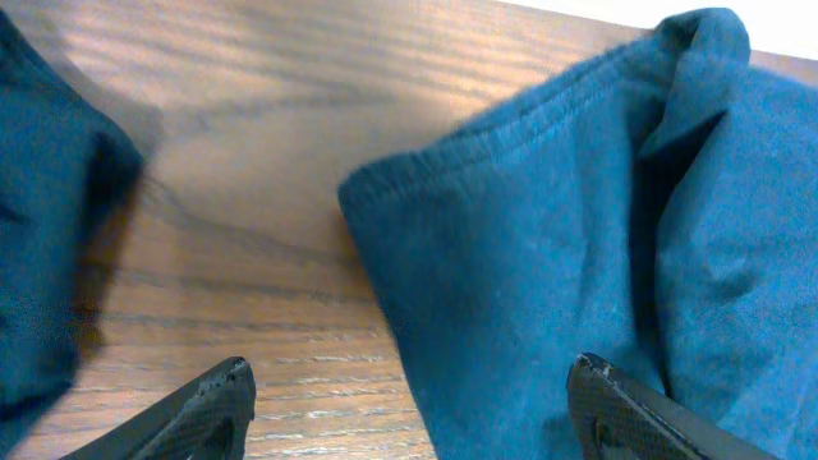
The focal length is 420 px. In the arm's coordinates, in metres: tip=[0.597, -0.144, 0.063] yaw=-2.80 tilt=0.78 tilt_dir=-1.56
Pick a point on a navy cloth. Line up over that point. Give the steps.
Navy cloth: pixel (594, 228)
Going straight down, the gripper lands at: (357, 365)
Offset right in the image ≈ 0.107 m
Offset up in the image ≈ 0.060 m
Image right, in the arm's axes = (cos(yaw), sin(yaw)) = (cos(-2.80), sin(-2.80)) = (-0.942, -0.335)
Image up, in the arm's axes = (-sin(yaw), cos(yaw)) = (0.335, -0.942)
Move = offset right × image right + offset up × image up = 0.107 × (-0.942, -0.335) + 0.060 × (0.335, -0.942) = (-0.081, -0.092) m
Target = tip + move = (0.597, -0.144) + (-0.081, -0.092) = (0.516, -0.236) m
Distance to move = √((-0.081)² + (-0.092)²) = 0.123 m
Already lined up (within 0.02 m)? 0.123 ≥ 0.02, so no
